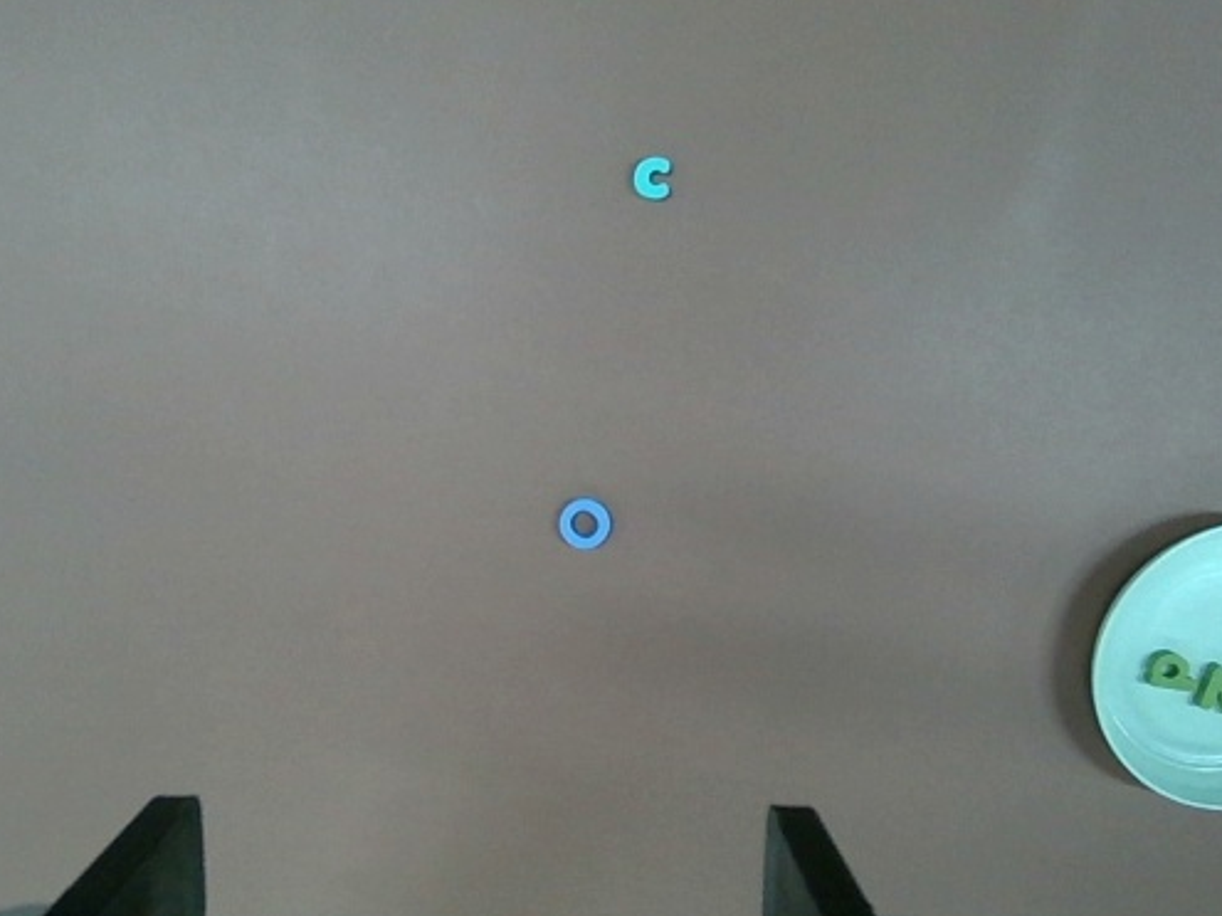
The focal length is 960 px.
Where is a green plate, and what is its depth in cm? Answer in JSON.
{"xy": [1210, 662], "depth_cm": 63.8}
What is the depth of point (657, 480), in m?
0.625
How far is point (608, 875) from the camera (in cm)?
66.7
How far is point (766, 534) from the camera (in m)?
0.630
